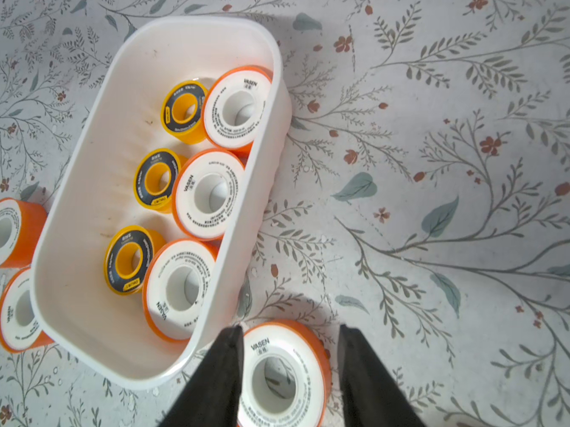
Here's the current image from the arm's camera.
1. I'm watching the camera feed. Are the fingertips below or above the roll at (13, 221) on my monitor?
In the photo, the fingertips are below the roll at (13, 221).
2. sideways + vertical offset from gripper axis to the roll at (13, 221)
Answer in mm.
The sideways and vertical offset from the gripper's axis to the roll at (13, 221) is 299 mm to the left and 84 mm down.
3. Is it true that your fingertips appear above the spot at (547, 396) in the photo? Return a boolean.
True.
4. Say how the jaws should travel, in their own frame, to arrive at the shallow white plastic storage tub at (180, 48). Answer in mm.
You'd move 104 mm to the left, 74 mm up and 229 mm forward.
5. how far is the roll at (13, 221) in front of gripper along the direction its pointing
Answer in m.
About 0.192 m along the axis.
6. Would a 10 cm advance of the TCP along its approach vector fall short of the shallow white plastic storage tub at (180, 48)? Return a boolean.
true
